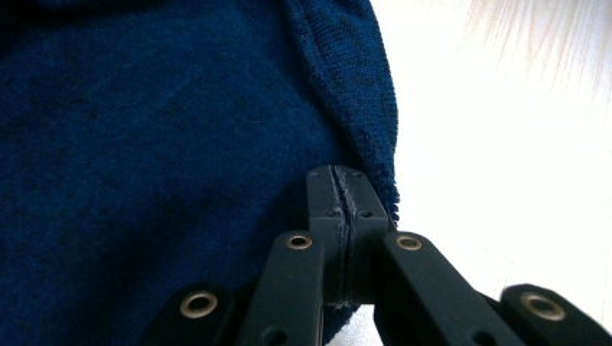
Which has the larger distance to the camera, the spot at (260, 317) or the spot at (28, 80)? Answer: spot at (28, 80)
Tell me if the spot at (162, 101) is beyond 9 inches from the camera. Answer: No.
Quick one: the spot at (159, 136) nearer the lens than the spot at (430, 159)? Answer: Yes.
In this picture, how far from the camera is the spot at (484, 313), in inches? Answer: 1.9
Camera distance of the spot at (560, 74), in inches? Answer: 6.3
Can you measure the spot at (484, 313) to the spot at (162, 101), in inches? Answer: 4.1
